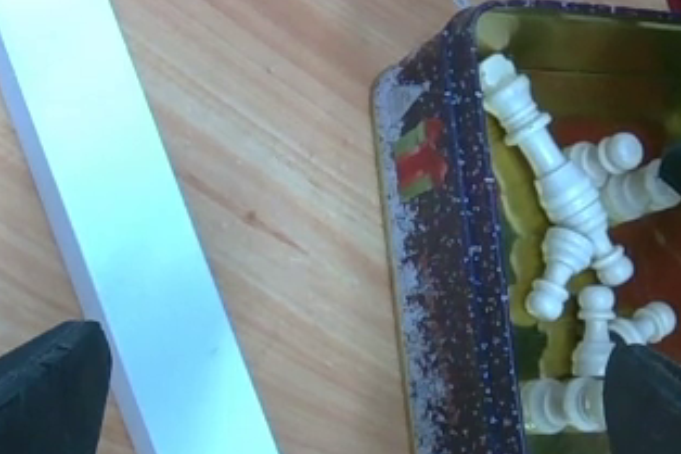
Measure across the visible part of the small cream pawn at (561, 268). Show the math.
Physical span ≈ 2.9 cm
Edge pixels: (547, 320), (573, 230)
Apparent span = √((573 - 547)² + (320 - 230)²) = 94 px
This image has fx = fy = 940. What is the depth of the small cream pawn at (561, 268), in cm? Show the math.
Distance = focal length × physical span / apparent span = 940 × 2.9 / 94 = 29.0 cm
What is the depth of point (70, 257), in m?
0.231
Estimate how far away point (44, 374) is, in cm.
12.1
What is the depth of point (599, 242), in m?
0.292
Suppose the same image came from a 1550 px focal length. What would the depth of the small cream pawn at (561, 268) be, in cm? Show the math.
Distance = focal length × physical span / apparent span = 1550 × 2.9 / 94 = 47.8 cm
